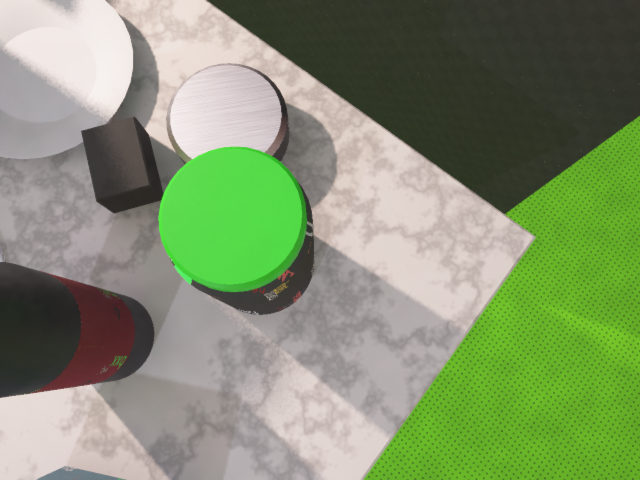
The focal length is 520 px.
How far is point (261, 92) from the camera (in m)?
0.364
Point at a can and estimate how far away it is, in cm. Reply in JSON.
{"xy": [227, 112], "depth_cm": 36.1}
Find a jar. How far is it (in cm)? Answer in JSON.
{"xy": [239, 229], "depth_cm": 24.0}
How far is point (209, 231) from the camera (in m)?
0.240
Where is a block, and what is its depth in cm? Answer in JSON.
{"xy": [122, 165], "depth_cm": 35.4}
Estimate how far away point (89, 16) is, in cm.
40.2
